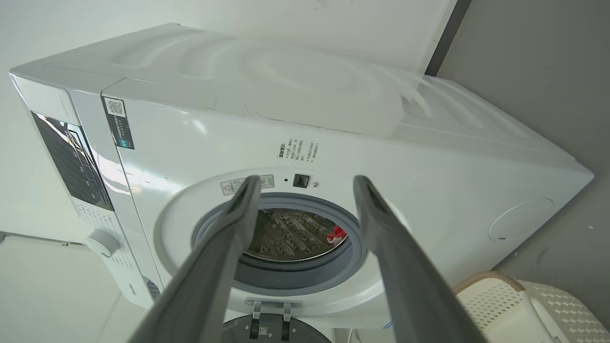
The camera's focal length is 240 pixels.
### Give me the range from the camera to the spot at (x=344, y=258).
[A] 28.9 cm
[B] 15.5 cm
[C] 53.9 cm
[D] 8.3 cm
C

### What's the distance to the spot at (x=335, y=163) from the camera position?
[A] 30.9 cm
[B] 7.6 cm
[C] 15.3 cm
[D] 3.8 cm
A

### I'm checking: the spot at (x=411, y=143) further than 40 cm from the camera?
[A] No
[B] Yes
A

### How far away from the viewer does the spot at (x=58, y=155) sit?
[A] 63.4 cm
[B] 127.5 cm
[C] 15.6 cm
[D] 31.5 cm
D

